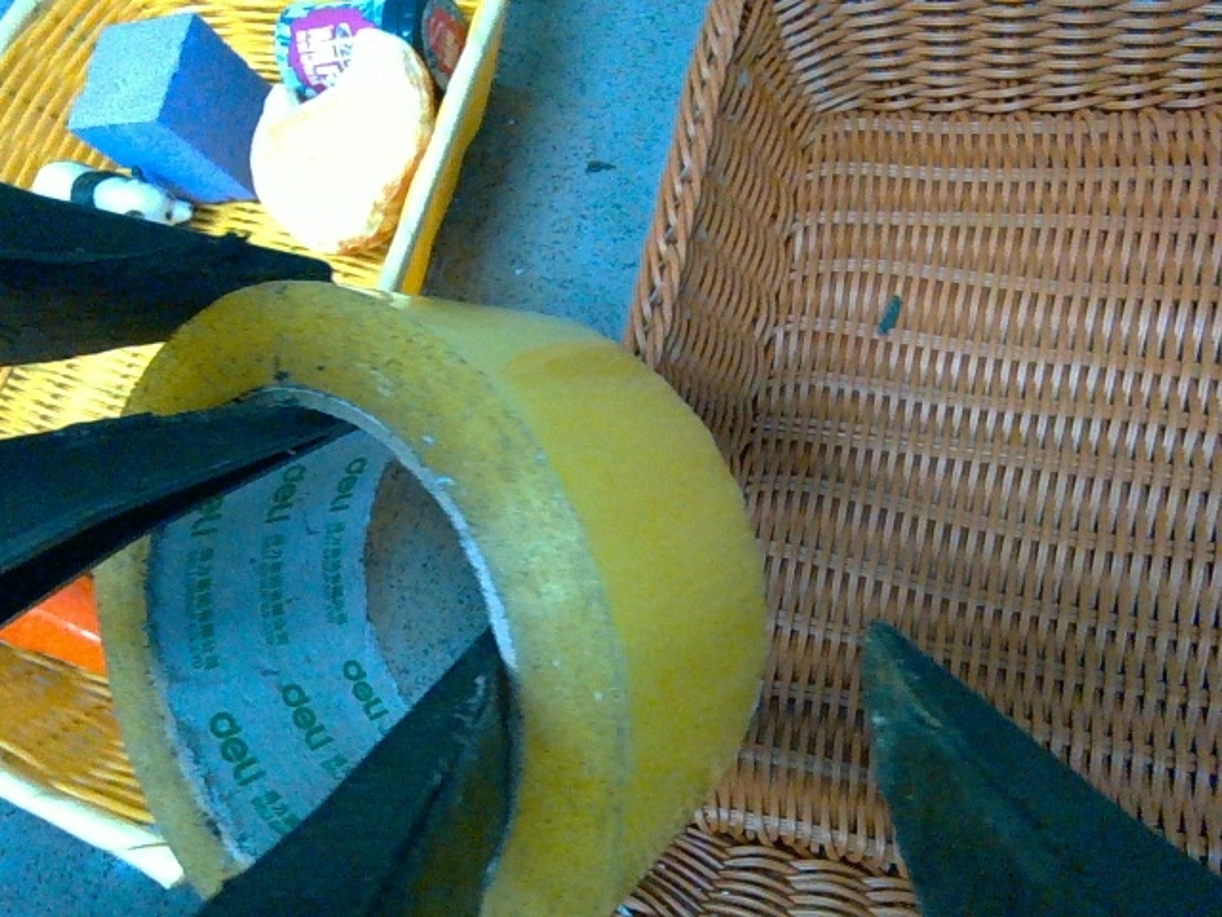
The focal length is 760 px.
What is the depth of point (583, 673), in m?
0.09
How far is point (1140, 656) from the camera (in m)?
0.22
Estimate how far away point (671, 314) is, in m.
0.24
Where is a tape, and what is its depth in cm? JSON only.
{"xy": [524, 486], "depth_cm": 8.9}
